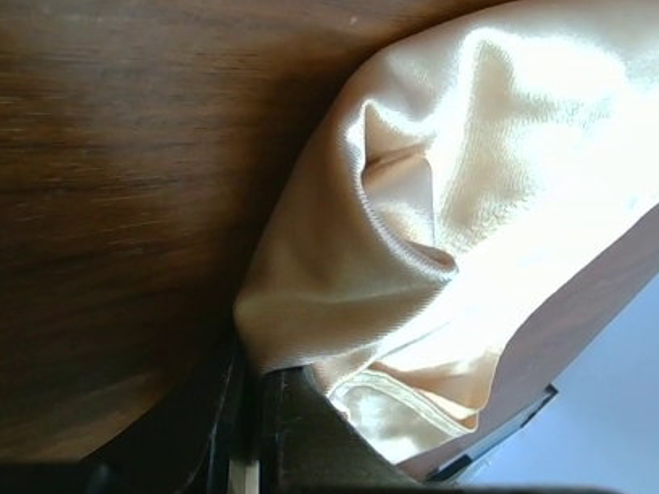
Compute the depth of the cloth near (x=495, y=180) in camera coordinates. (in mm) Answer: I'd say 150 mm.
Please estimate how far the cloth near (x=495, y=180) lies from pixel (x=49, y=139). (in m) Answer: About 0.103 m apart.
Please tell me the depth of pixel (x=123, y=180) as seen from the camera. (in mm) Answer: It's 92 mm away.
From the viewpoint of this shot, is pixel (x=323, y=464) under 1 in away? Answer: No.
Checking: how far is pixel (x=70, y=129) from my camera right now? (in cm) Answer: Somewhere near 7.9 cm.
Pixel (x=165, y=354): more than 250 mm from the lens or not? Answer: No.
